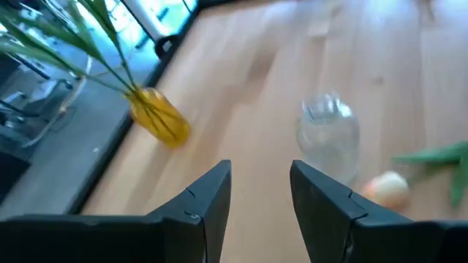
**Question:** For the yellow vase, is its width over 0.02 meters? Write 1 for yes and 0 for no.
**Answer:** 1

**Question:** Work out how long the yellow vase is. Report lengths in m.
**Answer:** 0.129

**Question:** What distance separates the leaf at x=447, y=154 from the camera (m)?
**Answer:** 0.276

